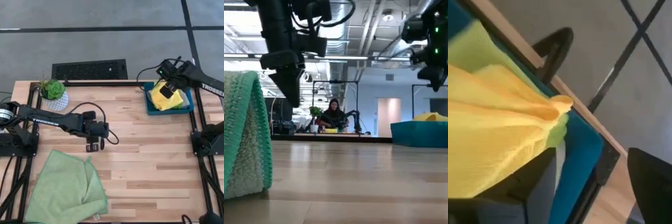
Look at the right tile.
Input: How far is the lime green towel at pixel (x=474, y=45) from the end effector fingertips? Give it in mm. Leave out the unit.
Output: 141
